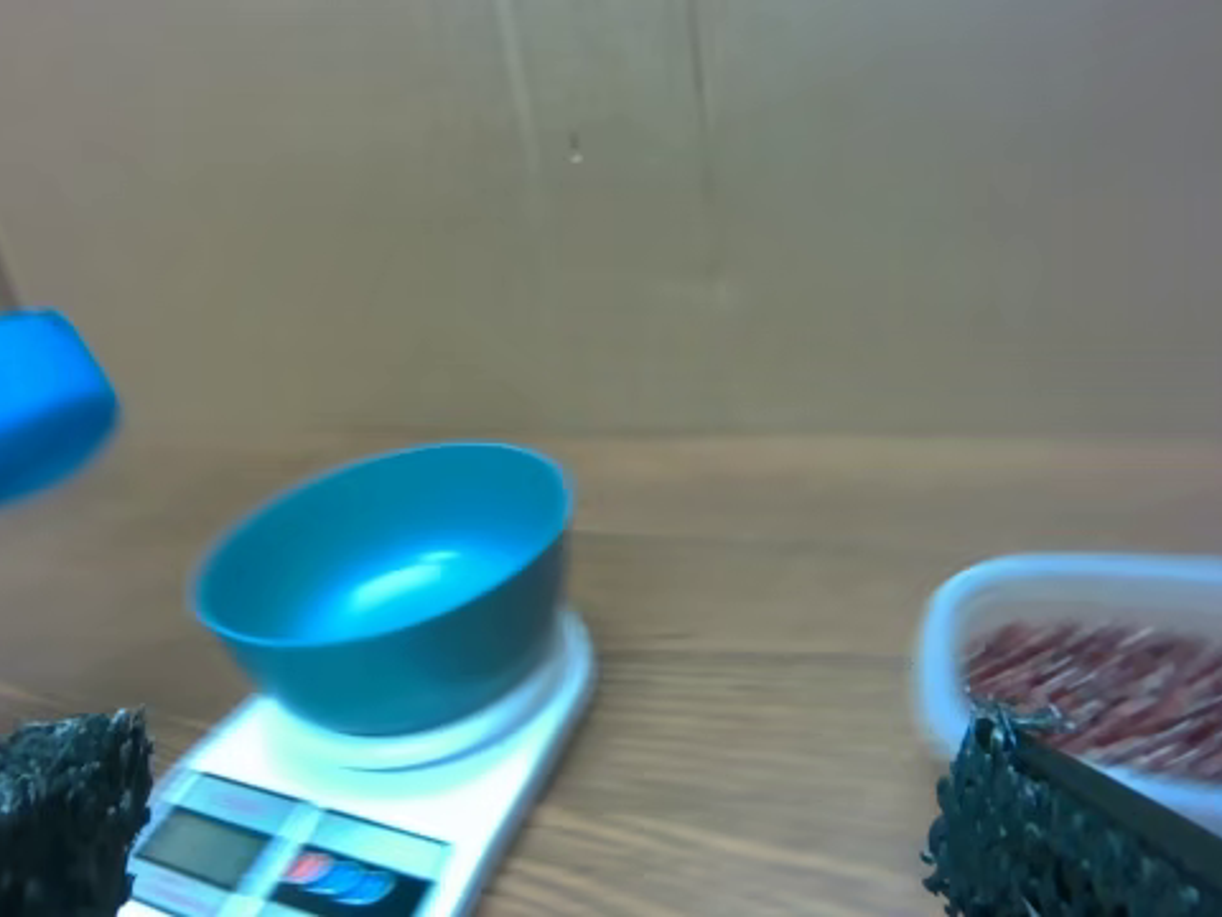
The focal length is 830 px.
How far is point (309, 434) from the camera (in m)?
0.83
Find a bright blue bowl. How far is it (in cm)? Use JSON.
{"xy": [378, 589], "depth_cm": 43.4}
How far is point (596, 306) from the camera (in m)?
0.65
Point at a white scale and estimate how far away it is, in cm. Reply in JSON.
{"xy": [322, 824], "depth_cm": 32.3}
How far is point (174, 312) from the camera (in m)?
0.83
